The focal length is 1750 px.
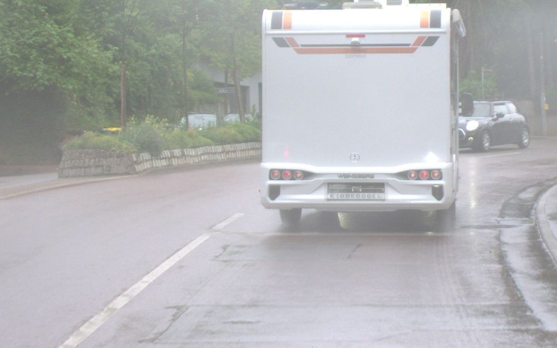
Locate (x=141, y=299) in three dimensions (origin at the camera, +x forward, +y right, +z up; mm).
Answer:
(13636, -1058, -960)

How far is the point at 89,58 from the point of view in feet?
182

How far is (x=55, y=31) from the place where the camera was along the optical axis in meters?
56.1

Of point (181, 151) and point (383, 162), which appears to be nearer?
point (383, 162)

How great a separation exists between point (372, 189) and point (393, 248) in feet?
2.29

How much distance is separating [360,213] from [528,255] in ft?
11.6

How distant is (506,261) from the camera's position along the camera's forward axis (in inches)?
645

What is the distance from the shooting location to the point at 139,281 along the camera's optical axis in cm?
1518

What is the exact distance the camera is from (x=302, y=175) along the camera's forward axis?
65.5ft

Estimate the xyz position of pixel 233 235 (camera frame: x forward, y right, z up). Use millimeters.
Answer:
(20106, -510, -694)

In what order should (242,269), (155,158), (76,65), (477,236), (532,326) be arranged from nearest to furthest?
(532,326), (242,269), (477,236), (155,158), (76,65)

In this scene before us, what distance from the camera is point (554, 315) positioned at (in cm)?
1256

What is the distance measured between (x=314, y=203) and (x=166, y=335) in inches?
332

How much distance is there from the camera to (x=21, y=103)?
5779 centimetres

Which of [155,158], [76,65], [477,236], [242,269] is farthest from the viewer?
[76,65]

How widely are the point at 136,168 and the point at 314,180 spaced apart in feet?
54.2

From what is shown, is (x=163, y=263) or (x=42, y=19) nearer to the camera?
(x=163, y=263)

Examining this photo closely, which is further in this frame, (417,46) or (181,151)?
(181,151)

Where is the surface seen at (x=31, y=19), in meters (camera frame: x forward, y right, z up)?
(56.38, -7.90, 4.91)

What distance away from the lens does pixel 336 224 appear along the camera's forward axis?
65.4 feet

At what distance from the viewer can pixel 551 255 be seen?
17124mm

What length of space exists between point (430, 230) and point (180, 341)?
896cm

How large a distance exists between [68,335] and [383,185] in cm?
861
